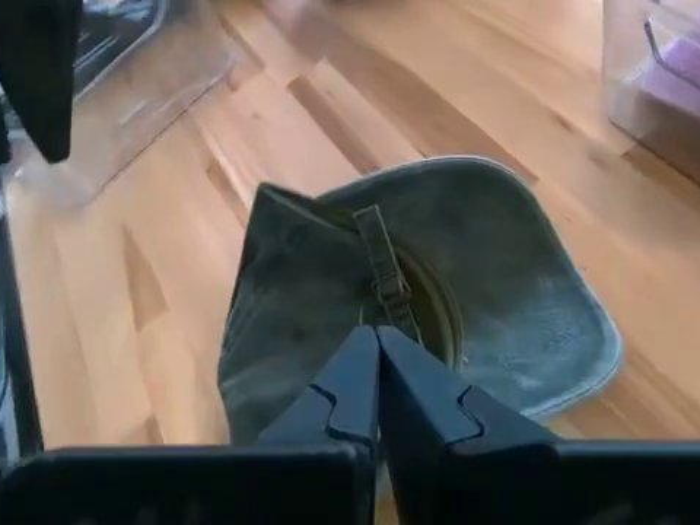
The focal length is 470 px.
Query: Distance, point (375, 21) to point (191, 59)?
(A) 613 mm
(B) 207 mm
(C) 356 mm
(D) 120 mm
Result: B
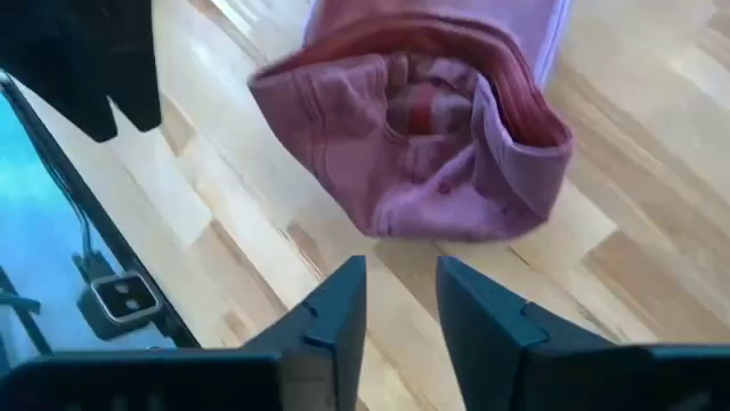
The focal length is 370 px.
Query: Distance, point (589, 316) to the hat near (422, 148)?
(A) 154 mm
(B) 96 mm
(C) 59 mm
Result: A
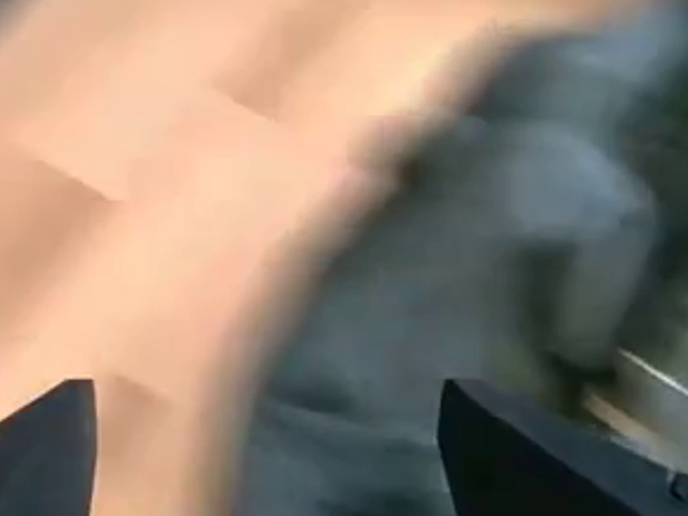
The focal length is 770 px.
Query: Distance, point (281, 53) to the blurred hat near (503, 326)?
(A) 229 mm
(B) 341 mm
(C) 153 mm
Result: C
